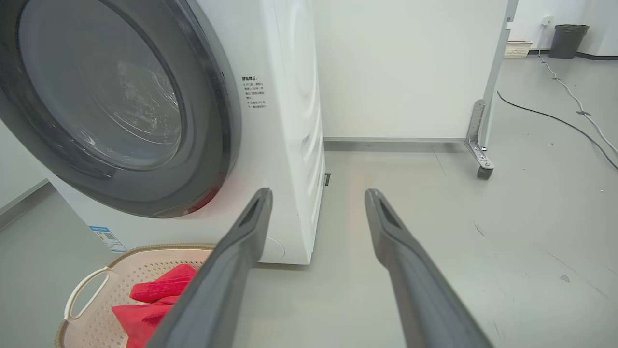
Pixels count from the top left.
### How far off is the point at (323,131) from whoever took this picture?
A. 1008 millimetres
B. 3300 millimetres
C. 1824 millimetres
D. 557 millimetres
A.

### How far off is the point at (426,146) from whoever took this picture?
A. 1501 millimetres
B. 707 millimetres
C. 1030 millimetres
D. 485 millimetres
C.

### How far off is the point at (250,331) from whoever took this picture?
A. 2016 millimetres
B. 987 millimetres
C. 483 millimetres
C.

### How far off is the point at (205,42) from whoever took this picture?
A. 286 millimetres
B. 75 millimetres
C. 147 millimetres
A.

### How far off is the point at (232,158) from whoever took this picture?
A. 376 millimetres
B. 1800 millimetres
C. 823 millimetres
A.

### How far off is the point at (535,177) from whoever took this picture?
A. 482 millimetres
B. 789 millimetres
B.

